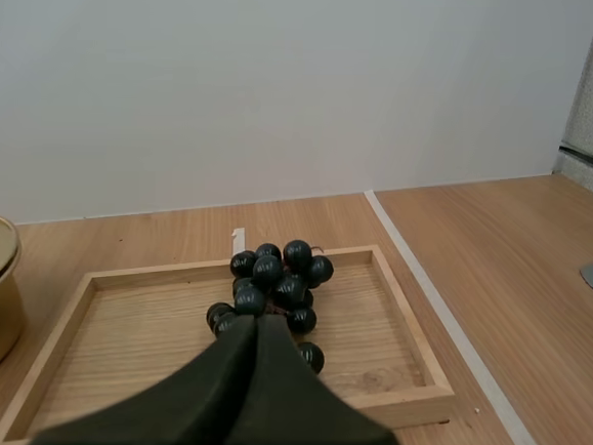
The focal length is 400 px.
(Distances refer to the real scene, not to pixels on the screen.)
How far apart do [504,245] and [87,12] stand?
46.2 centimetres

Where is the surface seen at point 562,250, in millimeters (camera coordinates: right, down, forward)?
(261, 28, 379)

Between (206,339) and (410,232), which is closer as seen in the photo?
(206,339)

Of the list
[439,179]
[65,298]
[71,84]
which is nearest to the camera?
[65,298]

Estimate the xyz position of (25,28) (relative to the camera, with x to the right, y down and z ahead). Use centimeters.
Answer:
(-25.5, -18.3, 37.6)

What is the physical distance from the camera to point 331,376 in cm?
25.9

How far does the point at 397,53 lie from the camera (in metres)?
0.427

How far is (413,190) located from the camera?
0.507 metres

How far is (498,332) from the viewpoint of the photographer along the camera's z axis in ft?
0.967

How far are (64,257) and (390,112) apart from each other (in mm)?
390

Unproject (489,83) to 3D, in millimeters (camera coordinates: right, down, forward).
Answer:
(225, -162, 456)

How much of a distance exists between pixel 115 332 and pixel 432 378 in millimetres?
232

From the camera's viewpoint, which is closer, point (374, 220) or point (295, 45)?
point (295, 45)

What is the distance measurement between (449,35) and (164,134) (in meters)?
0.329

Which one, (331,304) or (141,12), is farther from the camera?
(141,12)

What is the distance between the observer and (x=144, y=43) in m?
0.394

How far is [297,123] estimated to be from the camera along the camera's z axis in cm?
45.4

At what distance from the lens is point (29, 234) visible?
0.458m

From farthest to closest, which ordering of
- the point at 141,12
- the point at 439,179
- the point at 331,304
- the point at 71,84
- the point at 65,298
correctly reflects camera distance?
the point at 439,179, the point at 71,84, the point at 141,12, the point at 65,298, the point at 331,304

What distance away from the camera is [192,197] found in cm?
48.7

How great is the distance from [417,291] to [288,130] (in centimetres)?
23.2

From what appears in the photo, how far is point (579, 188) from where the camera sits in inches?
19.18

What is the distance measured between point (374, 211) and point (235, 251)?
0.556 feet
